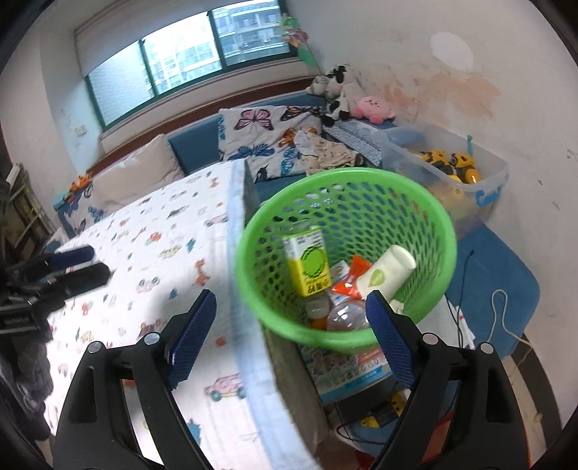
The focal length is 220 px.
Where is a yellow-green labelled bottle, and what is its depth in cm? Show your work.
Location: (309, 265)
Edge pixels: (300, 231), (316, 294)
Size in the image = sqrt((316 - 300)^2 + (294 - 231)^2) = 65 px
True size: about 10.3 cm
Distance = focal length * true size / size in the image = 220 * 10.3 / 65 = 34.9 cm
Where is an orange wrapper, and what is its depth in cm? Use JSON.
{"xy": [348, 280], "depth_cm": 35.7}
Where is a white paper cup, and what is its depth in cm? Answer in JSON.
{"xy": [385, 272], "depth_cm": 30.1}
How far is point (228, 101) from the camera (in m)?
1.313
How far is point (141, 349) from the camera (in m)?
0.061
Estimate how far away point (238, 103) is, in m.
1.332
